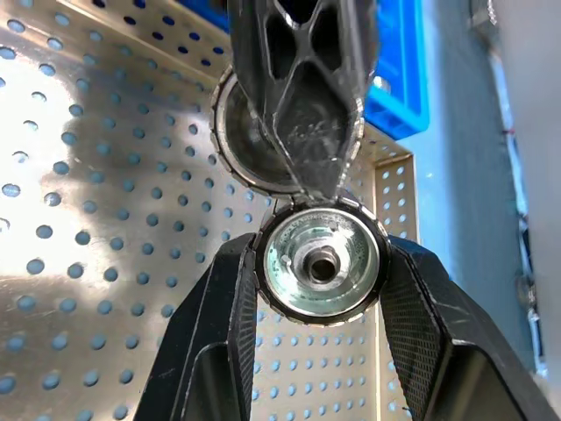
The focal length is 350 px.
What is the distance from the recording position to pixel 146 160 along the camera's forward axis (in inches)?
6.92

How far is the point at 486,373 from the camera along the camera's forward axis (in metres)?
0.055

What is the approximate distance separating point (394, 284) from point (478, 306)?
2.2cm

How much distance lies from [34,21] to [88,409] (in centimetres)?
16.9

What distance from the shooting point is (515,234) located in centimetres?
53.8

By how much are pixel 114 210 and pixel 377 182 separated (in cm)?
21.9

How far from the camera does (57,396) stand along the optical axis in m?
0.134

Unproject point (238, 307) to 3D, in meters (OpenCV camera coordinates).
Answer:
(-0.007, 0.018, 0.068)

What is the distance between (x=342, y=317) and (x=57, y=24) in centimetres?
17.9

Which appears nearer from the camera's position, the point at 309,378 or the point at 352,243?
the point at 352,243

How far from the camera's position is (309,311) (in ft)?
0.303

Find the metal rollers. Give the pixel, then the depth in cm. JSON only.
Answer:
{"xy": [323, 261], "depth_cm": 9.1}

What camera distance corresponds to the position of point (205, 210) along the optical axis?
7.55 inches

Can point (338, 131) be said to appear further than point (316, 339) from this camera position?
No

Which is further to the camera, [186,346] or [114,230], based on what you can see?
[114,230]

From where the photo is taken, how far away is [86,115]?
0.160 metres

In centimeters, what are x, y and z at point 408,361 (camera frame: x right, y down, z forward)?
(2.9, 3.2, 7.6)

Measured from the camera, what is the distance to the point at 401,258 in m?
0.081
